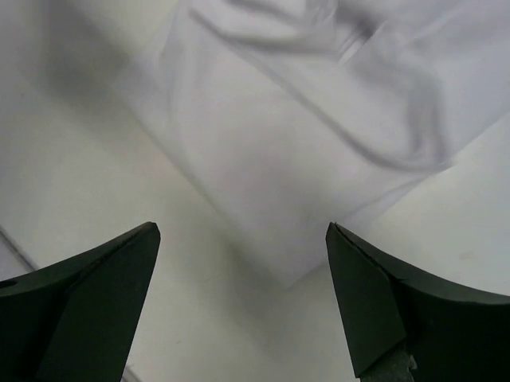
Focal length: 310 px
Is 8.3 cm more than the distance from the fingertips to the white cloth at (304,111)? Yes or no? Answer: no
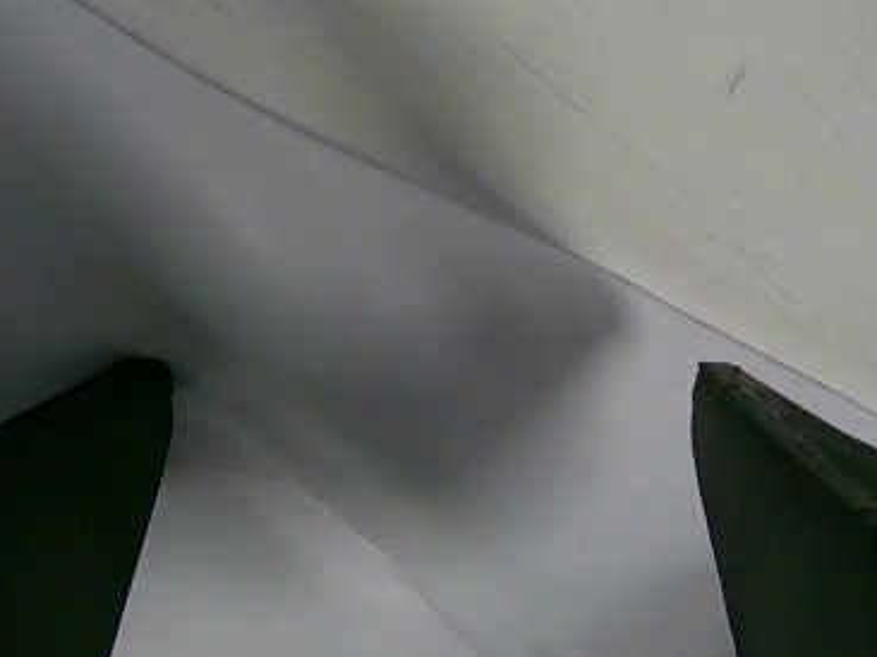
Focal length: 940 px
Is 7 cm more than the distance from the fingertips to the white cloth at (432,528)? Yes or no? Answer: yes
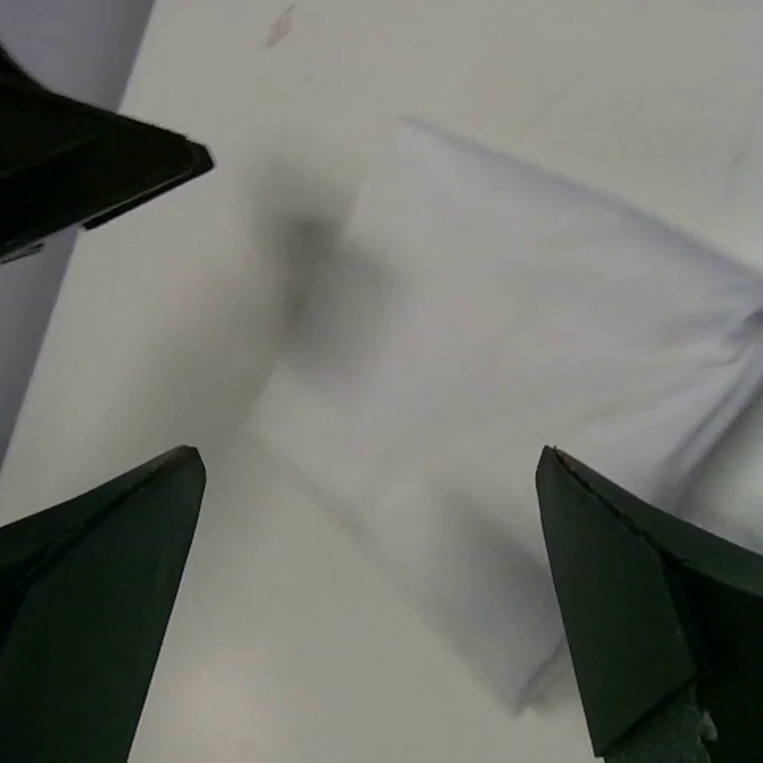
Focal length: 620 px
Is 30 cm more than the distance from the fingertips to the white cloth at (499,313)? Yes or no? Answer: yes
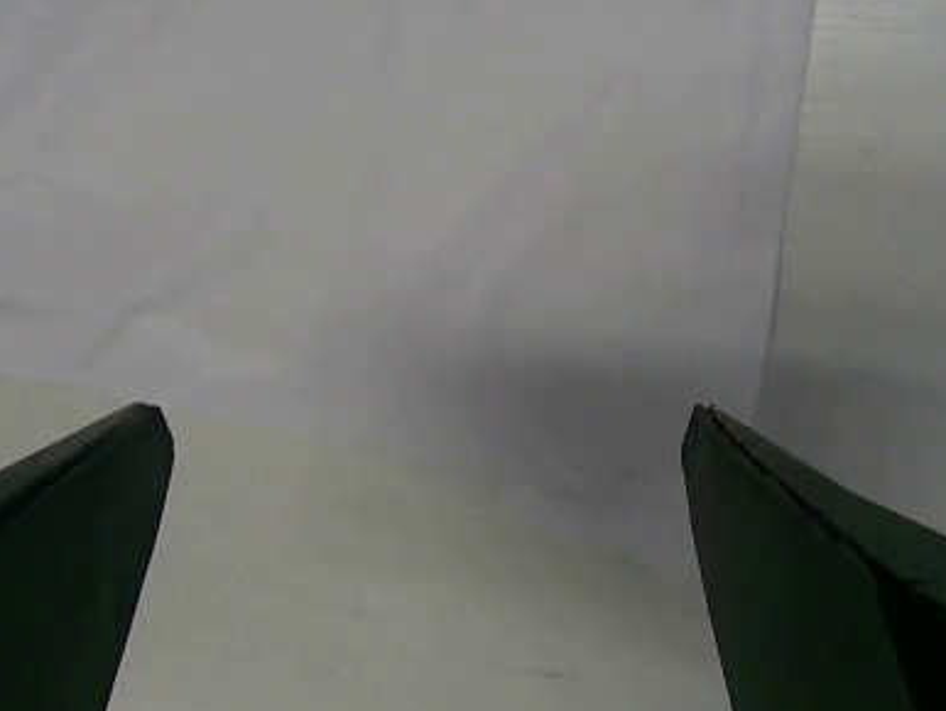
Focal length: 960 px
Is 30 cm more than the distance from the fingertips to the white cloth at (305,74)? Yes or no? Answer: yes
